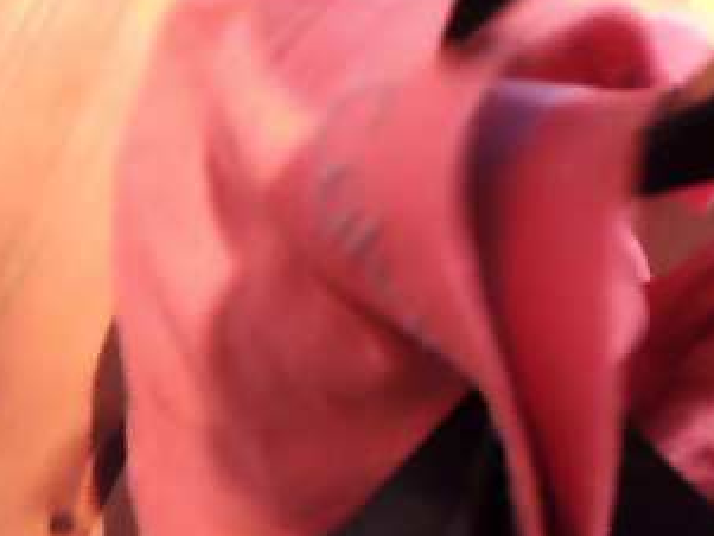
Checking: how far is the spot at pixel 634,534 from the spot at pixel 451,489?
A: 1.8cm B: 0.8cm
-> A
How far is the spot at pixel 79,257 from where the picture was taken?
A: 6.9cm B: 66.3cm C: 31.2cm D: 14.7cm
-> C
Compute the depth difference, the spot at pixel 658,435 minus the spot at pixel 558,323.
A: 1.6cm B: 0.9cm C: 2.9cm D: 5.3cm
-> C
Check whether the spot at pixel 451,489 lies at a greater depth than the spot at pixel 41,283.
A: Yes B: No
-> B
